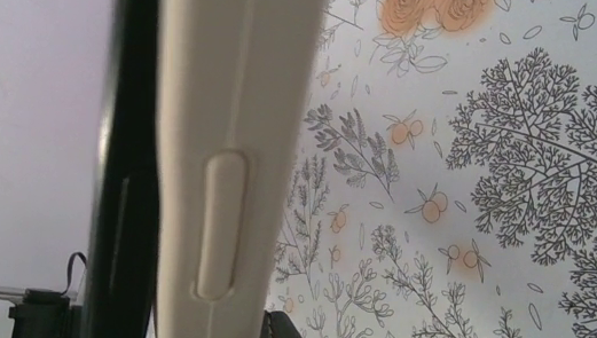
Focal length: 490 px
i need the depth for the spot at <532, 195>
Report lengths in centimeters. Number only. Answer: 19.6
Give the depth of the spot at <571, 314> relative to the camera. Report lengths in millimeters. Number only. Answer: 176
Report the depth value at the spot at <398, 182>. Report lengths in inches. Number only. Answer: 10.1
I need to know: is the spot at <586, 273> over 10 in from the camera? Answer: nope
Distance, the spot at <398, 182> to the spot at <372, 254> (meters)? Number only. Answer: 0.039
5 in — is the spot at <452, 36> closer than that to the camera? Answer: nope
